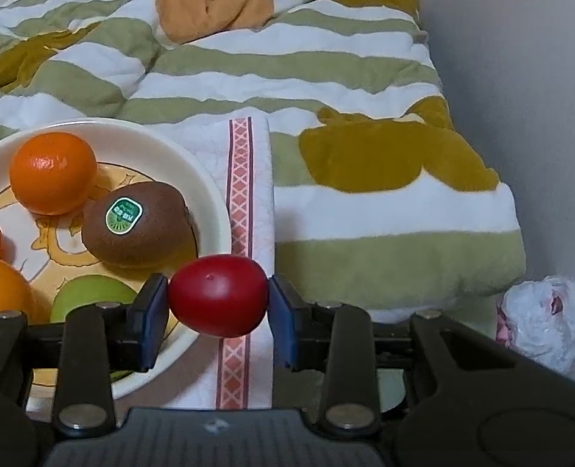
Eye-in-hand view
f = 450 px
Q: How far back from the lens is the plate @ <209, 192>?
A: Close to 26.4 centimetres.
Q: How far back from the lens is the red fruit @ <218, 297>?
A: Close to 13.4 centimetres.
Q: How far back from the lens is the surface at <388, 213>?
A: Close to 44.1 centimetres.
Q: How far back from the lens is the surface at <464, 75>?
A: Close to 89.3 centimetres.
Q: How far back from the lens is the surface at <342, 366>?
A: Close to 7.9 centimetres.
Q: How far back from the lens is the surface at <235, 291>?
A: Close to 13.5 centimetres.
